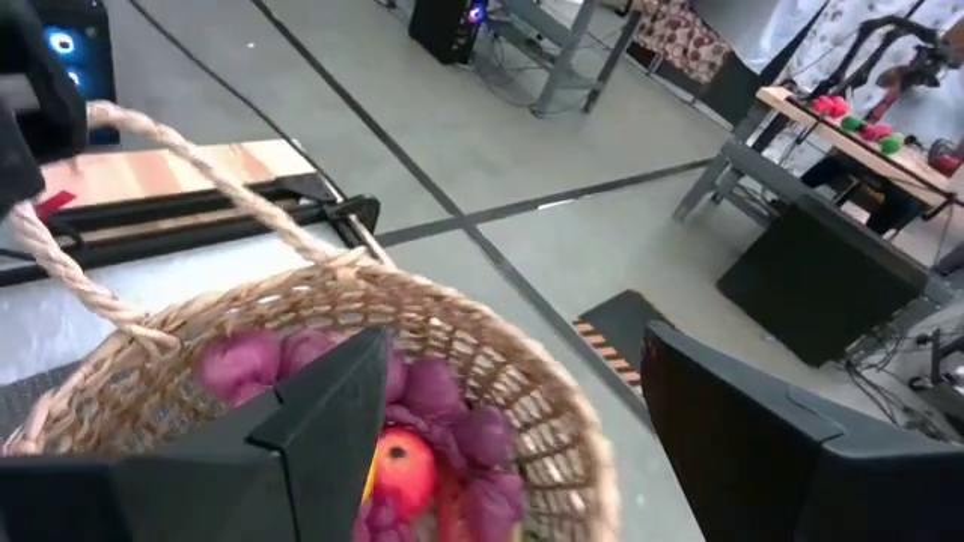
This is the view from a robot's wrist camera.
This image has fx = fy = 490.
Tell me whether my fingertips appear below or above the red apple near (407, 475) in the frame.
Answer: Above.
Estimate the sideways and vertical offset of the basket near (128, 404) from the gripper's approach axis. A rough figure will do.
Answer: Left 21 centimeters; down 11 centimeters.
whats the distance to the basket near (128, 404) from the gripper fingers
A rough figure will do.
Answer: 27 centimeters.
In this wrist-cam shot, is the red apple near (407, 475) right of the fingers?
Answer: No.
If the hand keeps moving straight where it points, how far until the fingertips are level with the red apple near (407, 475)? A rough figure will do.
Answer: 16 centimeters.
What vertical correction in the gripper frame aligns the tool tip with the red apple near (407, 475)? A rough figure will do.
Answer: Down 19 centimeters.
